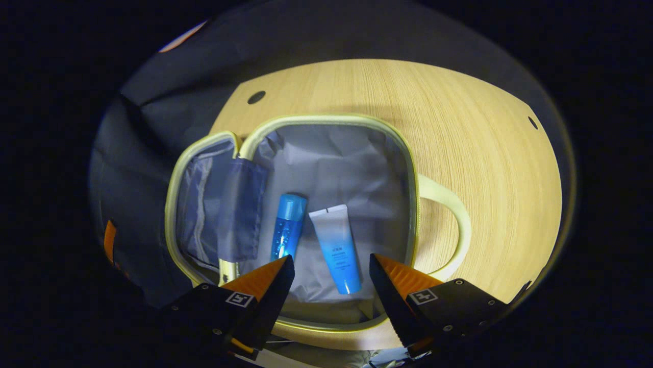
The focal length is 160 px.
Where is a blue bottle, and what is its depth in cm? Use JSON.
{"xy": [291, 202], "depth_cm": 21.7}
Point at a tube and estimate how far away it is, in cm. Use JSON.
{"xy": [329, 219], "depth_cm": 21.7}
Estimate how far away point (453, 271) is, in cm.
11.2
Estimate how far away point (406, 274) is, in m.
0.096
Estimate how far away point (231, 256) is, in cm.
16.7
